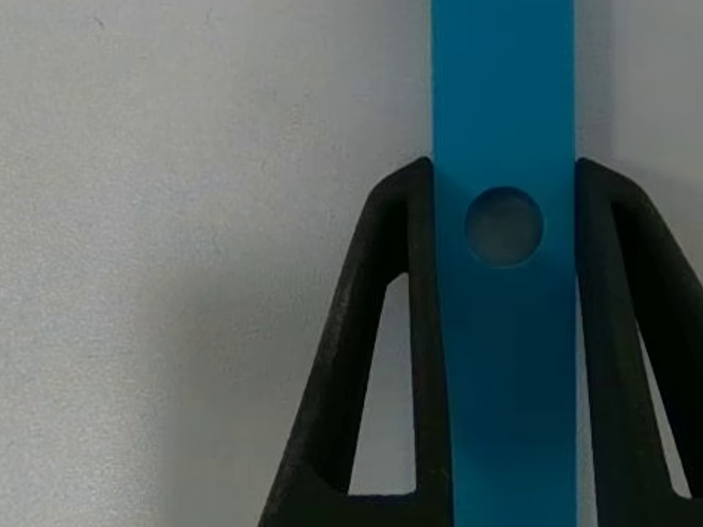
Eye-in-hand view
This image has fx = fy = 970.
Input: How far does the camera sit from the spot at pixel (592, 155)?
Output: Along the camera's viewing axis, the spot at pixel (592, 155) is 136 millimeters out.
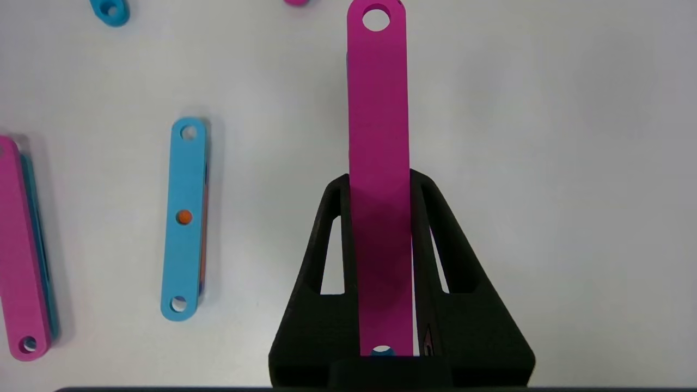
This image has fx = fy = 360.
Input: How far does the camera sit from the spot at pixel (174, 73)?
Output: Along the camera's viewing axis, the spot at pixel (174, 73) is 224 millimeters out.
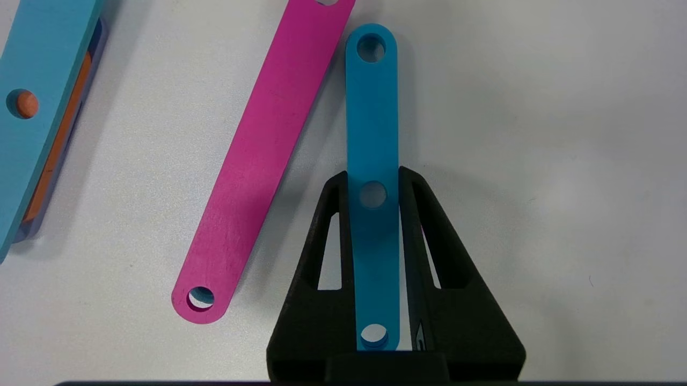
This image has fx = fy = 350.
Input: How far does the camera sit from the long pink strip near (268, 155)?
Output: Along the camera's viewing axis, the long pink strip near (268, 155) is 117 millimeters out.
